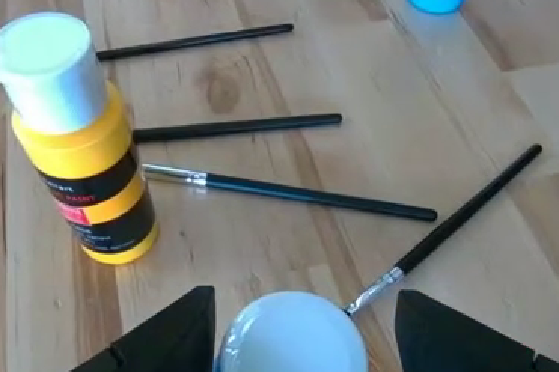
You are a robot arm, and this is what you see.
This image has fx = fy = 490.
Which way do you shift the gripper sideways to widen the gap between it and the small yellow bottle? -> right
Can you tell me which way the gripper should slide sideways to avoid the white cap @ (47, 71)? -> right
